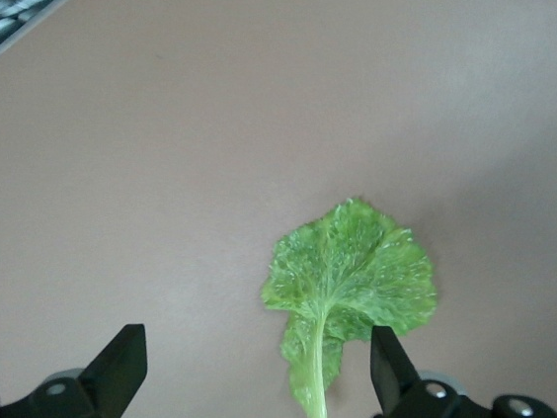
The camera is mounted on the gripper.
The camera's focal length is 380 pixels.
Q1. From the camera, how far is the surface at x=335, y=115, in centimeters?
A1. I'd estimate 31.6 centimeters.

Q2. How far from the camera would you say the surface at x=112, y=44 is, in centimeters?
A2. Maybe 34.8 centimeters.

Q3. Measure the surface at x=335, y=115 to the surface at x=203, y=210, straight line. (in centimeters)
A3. Estimated: 13.8 centimeters.

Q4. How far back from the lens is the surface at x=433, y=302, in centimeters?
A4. About 29.5 centimeters from the camera.

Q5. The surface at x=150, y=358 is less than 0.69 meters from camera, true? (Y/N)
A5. Y.

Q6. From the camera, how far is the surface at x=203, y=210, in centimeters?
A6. The surface at x=203, y=210 sits about 33.1 centimeters away.

